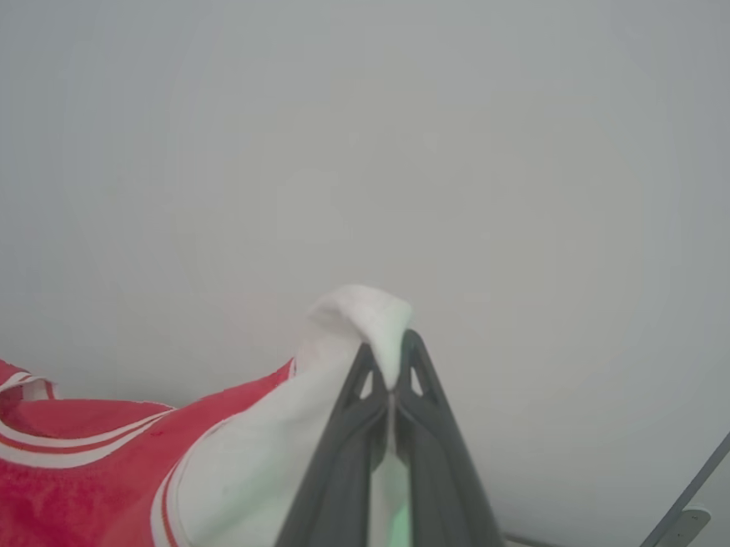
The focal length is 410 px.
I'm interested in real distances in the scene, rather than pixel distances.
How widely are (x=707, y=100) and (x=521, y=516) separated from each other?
588 mm

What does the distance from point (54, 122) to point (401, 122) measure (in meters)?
0.421

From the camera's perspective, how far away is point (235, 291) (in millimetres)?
546

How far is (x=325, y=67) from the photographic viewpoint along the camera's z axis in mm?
391

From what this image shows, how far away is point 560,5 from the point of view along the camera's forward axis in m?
0.319

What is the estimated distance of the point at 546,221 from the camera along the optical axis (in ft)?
1.315

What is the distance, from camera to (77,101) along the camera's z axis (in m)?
0.475

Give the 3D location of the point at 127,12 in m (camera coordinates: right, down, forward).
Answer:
(-0.241, -0.265, 0.415)

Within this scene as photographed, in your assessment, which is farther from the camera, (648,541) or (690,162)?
(648,541)

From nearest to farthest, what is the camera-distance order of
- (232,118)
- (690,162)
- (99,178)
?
(690,162) → (232,118) → (99,178)

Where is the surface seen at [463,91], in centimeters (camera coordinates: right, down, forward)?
(8.9, -16.5, 36.7)

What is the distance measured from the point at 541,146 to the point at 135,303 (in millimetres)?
568

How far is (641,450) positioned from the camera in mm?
501

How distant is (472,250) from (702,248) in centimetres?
21.6

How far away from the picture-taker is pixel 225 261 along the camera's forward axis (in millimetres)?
528

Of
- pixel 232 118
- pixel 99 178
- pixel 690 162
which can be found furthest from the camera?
pixel 99 178

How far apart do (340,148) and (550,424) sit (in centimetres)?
42.7

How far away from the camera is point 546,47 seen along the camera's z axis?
0.334 m

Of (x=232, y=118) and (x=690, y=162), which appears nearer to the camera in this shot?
(x=690, y=162)

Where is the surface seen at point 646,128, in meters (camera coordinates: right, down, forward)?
(0.244, -0.125, 0.340)

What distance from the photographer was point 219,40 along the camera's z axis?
40.4 cm

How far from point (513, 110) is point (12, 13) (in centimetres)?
54.6

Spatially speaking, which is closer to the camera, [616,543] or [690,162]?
[690,162]
